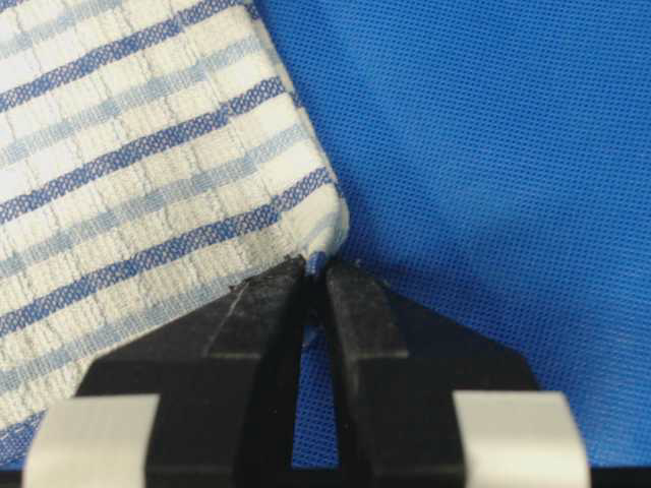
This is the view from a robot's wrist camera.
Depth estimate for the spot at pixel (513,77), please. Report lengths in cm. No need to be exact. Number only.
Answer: 17
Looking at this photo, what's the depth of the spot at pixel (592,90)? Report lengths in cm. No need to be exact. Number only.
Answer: 17
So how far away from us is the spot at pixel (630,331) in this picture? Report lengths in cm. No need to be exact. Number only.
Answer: 16
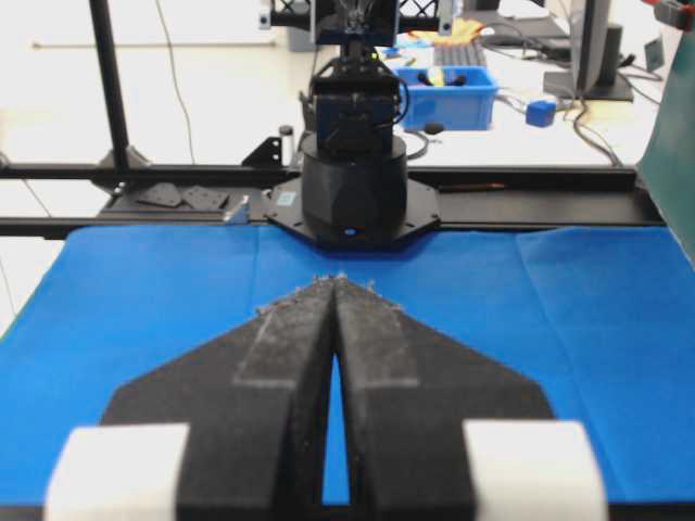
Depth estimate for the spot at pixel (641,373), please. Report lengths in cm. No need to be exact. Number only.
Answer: 60
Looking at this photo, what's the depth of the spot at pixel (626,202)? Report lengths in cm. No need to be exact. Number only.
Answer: 90
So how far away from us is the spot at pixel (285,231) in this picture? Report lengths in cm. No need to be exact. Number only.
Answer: 81
